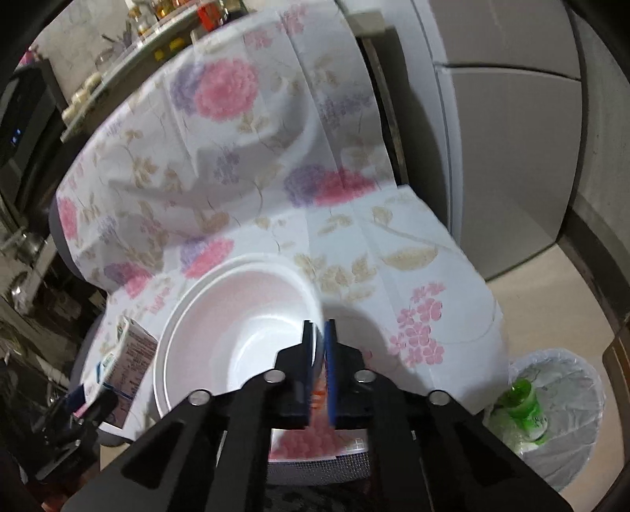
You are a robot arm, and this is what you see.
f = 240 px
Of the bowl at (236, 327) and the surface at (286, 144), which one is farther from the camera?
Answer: the surface at (286, 144)
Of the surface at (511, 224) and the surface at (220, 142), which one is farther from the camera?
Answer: the surface at (511, 224)
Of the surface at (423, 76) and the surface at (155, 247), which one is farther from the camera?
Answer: the surface at (155, 247)
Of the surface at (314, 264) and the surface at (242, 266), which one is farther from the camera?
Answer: the surface at (314, 264)
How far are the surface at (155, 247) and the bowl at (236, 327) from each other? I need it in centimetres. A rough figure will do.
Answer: 36 centimetres
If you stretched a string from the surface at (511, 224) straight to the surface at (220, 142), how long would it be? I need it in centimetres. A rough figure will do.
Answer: 66 centimetres
